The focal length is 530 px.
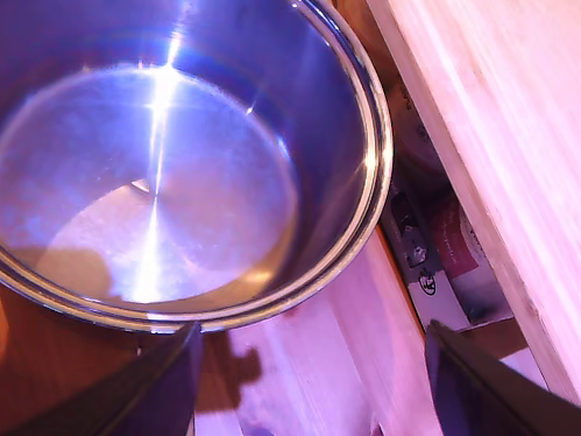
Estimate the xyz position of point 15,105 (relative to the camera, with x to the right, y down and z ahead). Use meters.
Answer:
(-0.183, -0.075, 0.362)

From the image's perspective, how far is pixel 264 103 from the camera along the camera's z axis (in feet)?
1.353

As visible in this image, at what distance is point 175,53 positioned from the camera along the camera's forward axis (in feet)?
1.316

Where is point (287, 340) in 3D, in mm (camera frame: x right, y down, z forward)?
(-2, 87, 375)

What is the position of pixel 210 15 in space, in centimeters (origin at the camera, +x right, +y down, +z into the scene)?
(-5.5, -13.8, 36.7)

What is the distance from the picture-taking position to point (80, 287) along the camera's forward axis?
0.342m

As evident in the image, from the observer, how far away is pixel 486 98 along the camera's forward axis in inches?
13.13

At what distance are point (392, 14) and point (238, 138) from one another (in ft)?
0.490

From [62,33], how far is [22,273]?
0.631 ft

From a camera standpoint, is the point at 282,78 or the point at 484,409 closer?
the point at 484,409

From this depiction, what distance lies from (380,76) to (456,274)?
163 mm

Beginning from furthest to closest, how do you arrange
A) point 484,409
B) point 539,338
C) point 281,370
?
point 281,370
point 539,338
point 484,409

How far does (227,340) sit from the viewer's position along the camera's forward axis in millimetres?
361

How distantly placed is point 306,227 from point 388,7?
161mm

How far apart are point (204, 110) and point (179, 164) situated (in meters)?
0.052

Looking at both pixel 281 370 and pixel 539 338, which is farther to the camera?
pixel 281 370

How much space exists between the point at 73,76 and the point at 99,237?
12.1cm

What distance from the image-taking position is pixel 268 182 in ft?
1.355

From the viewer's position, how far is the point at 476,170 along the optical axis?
311 millimetres

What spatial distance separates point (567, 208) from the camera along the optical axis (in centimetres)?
32.0

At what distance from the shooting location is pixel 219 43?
1.270 ft

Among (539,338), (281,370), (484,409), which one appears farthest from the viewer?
(281,370)
